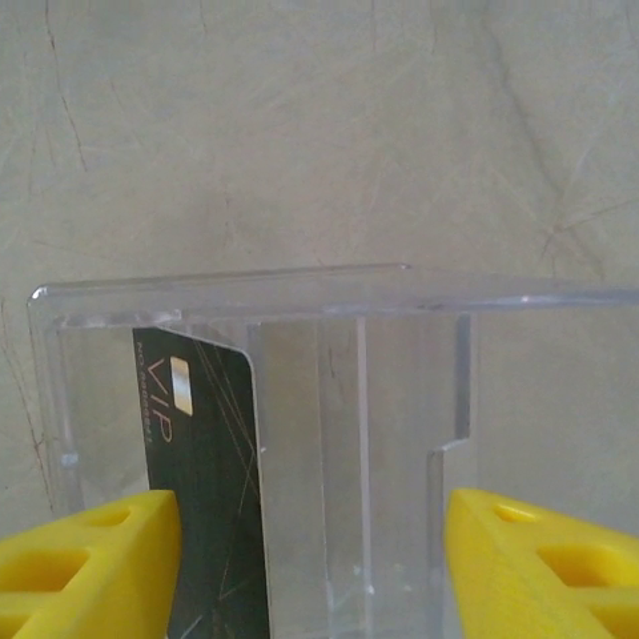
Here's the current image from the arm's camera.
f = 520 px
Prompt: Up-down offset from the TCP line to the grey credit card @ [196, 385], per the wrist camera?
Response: Up by 17 mm

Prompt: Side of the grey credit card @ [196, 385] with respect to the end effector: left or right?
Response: Left

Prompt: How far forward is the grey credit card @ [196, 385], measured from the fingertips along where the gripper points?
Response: Approximately 18 mm

